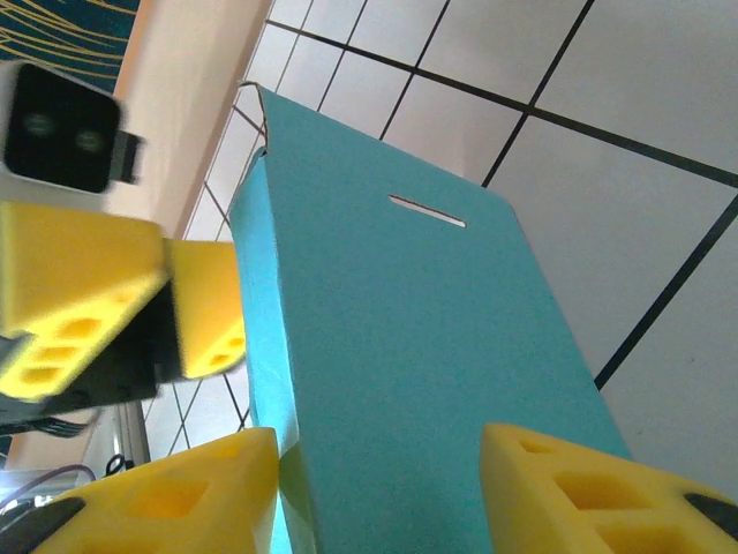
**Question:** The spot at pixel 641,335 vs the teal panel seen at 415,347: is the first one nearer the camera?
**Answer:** No.

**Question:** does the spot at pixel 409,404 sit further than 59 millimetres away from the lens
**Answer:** Yes.

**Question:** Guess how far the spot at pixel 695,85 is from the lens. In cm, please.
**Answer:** 16.2

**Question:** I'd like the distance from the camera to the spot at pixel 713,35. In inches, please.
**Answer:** 6.3

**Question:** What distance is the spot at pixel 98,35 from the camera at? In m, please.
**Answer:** 0.523

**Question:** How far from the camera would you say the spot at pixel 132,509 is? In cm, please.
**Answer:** 6.5

